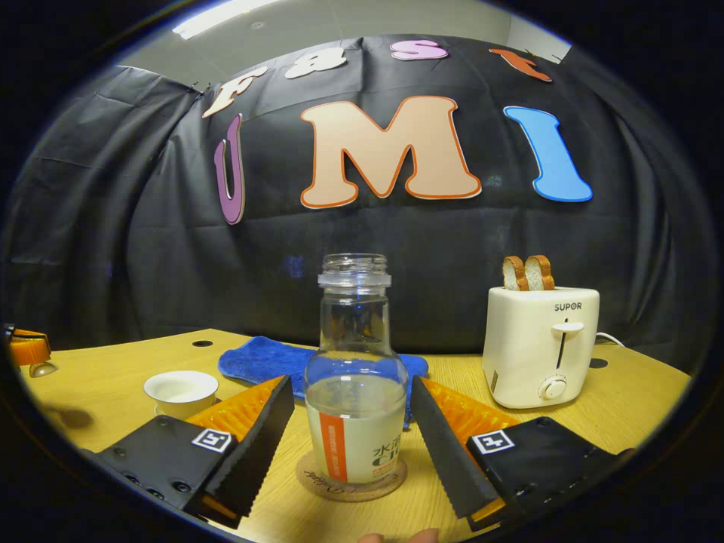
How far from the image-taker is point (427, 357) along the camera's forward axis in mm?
491

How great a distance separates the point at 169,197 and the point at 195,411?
0.83m

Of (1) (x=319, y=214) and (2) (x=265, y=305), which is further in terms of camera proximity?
(2) (x=265, y=305)

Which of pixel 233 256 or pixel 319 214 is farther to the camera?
pixel 233 256

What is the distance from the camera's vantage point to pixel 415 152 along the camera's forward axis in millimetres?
443

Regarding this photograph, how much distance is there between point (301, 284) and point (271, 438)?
1.577 feet

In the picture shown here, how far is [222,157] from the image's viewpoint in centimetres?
55.6

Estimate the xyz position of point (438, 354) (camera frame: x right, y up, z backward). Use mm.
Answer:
(174, -210, -494)

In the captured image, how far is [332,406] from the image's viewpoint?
0.11 meters

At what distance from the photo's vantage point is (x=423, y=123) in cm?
43.3

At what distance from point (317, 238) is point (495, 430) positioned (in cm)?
50.7

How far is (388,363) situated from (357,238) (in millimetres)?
396

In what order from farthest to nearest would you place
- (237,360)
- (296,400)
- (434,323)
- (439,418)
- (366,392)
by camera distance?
(434,323) → (237,360) → (296,400) → (366,392) → (439,418)

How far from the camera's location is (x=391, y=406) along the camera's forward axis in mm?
119

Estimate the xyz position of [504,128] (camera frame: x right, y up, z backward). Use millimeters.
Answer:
(329, 379, -391)

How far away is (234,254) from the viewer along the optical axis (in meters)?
0.59

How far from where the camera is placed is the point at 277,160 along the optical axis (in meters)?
0.53

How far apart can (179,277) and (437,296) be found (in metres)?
0.76

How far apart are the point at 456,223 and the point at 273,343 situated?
1.579ft

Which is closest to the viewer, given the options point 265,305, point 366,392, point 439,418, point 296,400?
point 439,418

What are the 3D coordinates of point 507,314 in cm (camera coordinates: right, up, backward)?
(18.1, -6.0, -25.7)

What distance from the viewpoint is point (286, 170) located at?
20.83 inches

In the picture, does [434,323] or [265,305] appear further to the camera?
[265,305]
